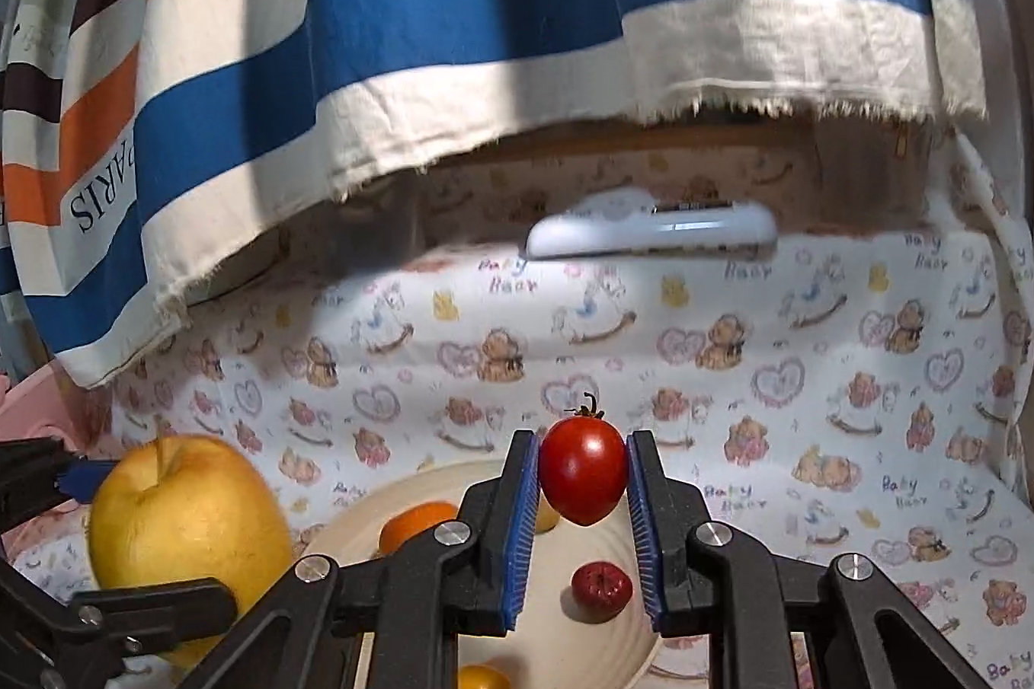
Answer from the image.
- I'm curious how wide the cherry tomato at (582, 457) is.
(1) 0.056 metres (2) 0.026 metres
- 2
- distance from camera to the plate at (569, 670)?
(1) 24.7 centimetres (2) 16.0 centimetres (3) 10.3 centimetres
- 2
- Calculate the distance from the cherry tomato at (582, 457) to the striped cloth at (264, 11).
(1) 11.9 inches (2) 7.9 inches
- 1
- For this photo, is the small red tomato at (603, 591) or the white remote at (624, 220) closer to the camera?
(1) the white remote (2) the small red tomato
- 2
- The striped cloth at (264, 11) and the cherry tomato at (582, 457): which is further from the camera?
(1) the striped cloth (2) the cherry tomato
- 1
